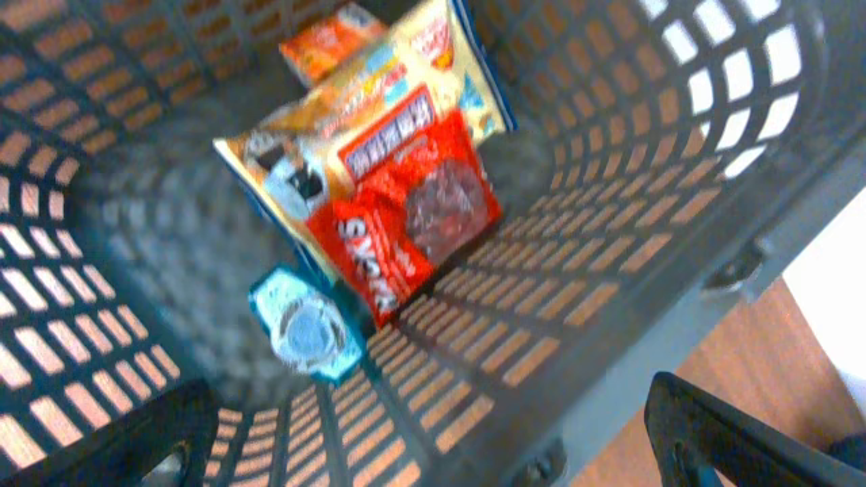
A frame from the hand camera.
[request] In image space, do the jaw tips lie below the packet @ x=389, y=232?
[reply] yes
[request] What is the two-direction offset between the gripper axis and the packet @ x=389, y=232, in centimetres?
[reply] left: 3.4cm, then down: 6.1cm
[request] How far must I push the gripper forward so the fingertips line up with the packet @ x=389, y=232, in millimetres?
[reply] 221mm
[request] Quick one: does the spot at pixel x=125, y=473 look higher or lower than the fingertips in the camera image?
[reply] lower
